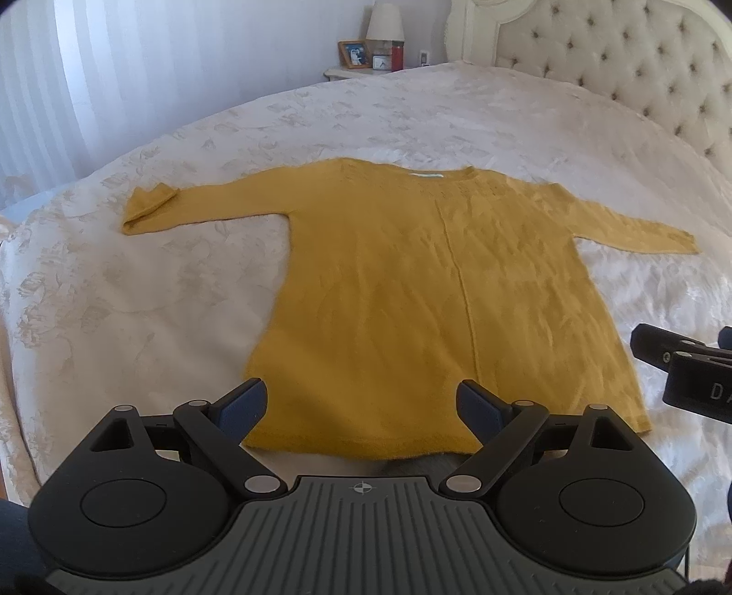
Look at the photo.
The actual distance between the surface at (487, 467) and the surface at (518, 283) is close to 0.337 meters.
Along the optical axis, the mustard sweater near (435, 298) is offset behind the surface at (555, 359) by 0.055 meters.
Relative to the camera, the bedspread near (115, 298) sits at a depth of 0.343 meters.
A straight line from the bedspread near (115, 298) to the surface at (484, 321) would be 0.431 meters long.
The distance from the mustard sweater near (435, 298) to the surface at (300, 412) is 0.177 meters.
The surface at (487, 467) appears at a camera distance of 0.065 meters.
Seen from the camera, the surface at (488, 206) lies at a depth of 0.469 meters.
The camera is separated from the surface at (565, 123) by 0.796 meters.
